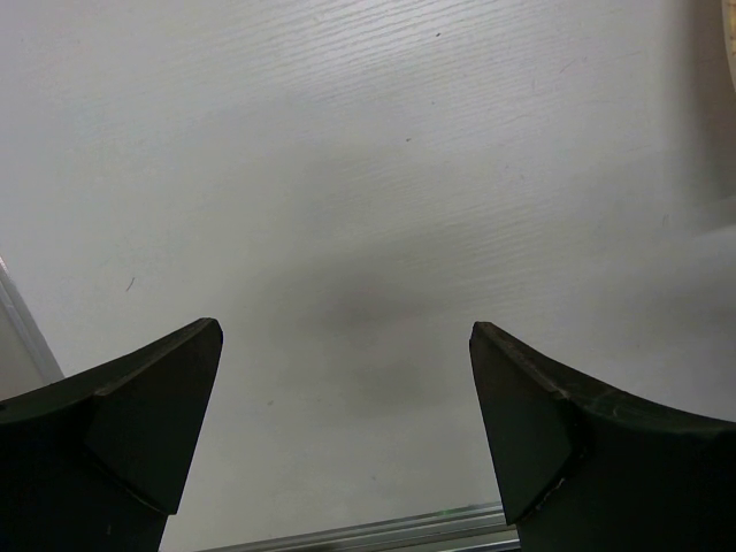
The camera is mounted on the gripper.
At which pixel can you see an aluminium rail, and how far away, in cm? (368, 531), 38.4 cm
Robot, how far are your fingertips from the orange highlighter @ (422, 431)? I don't see an orange highlighter.
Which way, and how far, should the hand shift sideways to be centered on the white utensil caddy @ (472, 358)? I can't tell, because I don't see any white utensil caddy.
